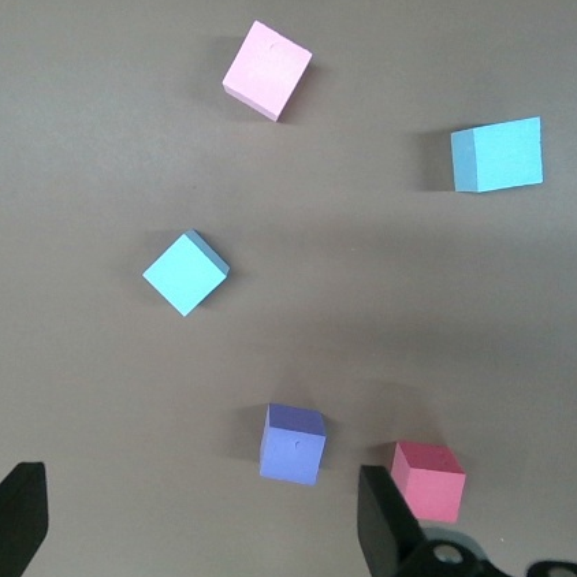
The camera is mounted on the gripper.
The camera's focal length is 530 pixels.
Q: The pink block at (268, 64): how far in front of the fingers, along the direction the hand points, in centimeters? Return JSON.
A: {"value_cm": 34}
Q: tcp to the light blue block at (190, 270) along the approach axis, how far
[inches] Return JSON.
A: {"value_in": 14}
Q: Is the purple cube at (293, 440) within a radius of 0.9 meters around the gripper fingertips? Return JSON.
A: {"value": true}
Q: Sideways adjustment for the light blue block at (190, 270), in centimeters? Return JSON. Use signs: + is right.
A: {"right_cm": -3}
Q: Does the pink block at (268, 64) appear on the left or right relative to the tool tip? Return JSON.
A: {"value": "right"}
